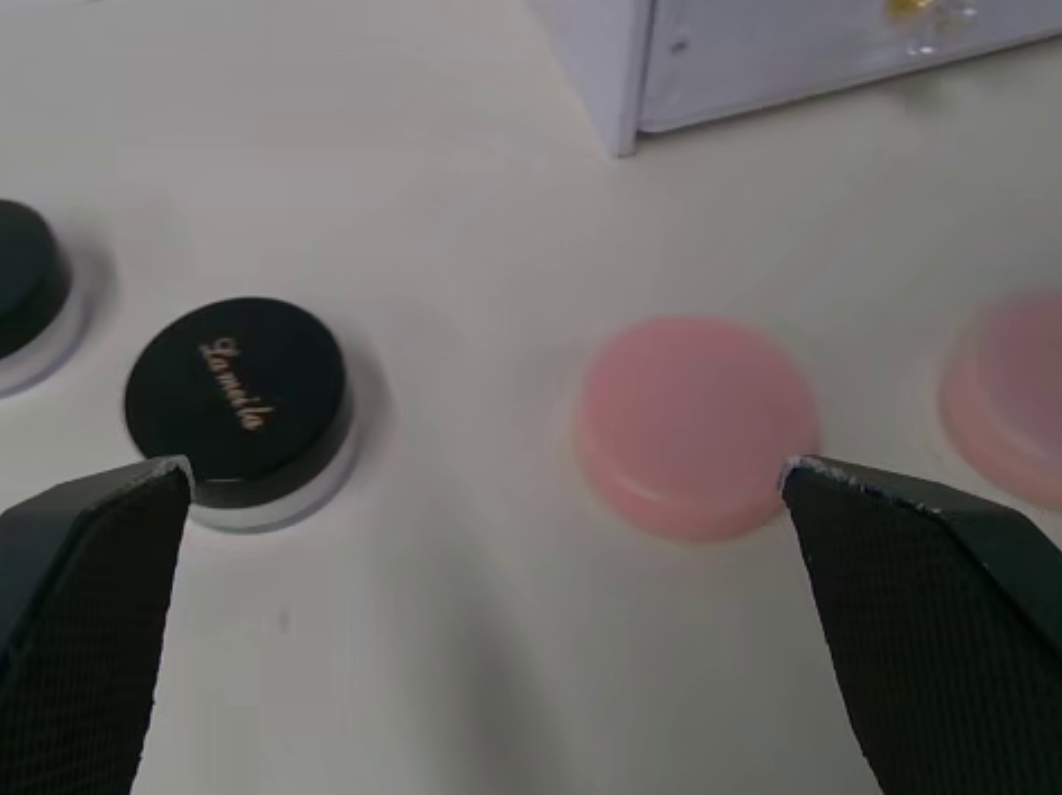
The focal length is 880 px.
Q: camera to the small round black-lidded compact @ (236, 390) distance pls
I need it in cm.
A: Approx. 19.8 cm.
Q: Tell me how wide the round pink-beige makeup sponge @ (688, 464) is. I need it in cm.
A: Approx. 5.3 cm.
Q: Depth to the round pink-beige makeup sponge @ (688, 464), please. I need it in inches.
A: Approx. 7.6 in.
